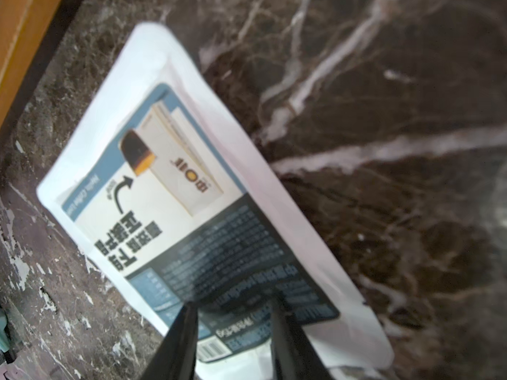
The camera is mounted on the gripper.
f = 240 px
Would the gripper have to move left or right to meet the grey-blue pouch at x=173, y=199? left
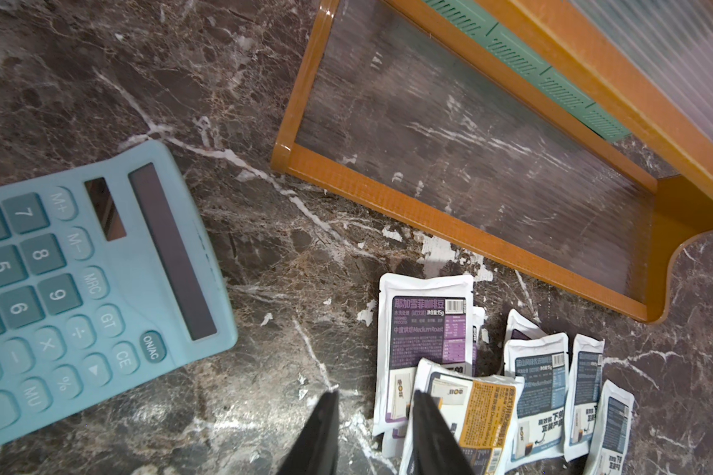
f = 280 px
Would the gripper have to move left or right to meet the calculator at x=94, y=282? left
